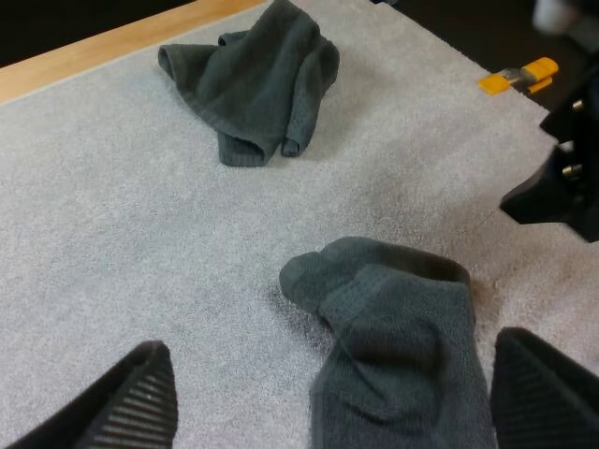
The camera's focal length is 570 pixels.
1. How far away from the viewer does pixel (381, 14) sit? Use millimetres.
Maybe 745 millimetres.
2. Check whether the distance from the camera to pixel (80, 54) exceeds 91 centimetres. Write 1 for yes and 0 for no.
0
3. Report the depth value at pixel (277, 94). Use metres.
Pixel (277, 94) sits about 0.583 metres away.
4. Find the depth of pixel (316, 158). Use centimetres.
Looks like 57.4 centimetres.
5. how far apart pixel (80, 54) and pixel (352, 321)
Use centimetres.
About 42.4 centimetres, straight-line.
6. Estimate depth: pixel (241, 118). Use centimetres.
I'd estimate 57.6 centimetres.
